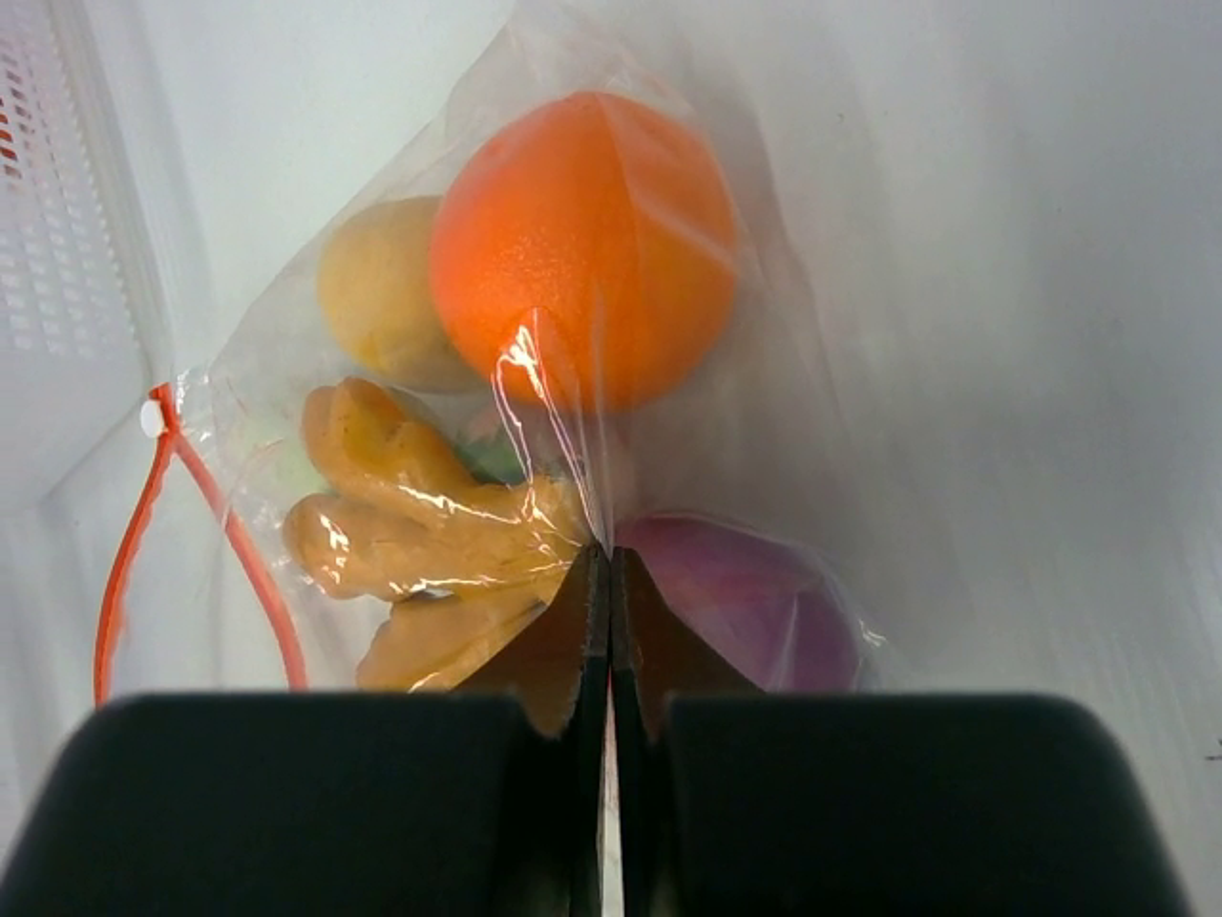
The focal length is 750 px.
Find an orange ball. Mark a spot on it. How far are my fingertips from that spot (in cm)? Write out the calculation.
Where the fingertips would meet: pixel (609, 564), depth ~ 14.9 cm
Orange ball: pixel (583, 247), depth ~ 15.3 cm
Forward = object depth - fingertip depth = 15.3 - 14.9 = 0.4 cm
Right of the fingertips ~ -0.5 cm
Down from the fingertips ~ -6.4 cm
Total distance = sqrt(forward**2 + right**2 + down**2) = sqrt(0.4**2 + (-0.5)**2 + (-6.4)**2) = 6.4 cm
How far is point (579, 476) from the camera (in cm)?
15.5
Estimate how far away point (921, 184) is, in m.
0.18
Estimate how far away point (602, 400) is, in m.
0.16
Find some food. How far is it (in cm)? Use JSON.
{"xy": [375, 297], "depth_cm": 20.5}
